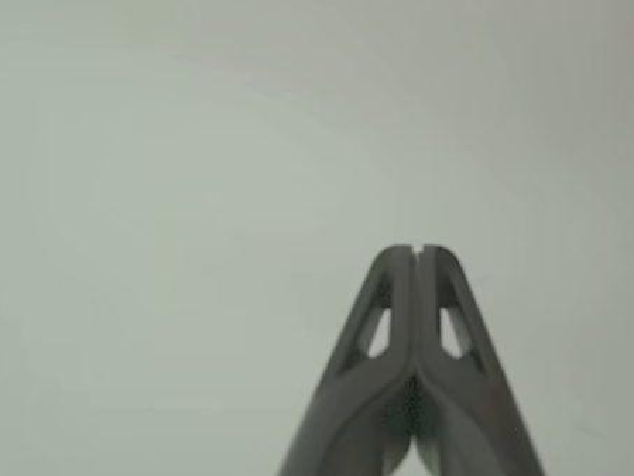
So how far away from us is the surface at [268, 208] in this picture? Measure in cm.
70.4 centimetres or so.
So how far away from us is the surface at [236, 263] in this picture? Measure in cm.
74.0 centimetres or so.
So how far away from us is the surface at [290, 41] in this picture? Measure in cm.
62.0 centimetres or so.
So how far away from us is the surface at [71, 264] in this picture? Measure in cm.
75.3 centimetres or so.
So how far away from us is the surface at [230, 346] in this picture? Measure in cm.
79.6 centimetres or so.
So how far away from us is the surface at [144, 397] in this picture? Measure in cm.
83.8 centimetres or so.
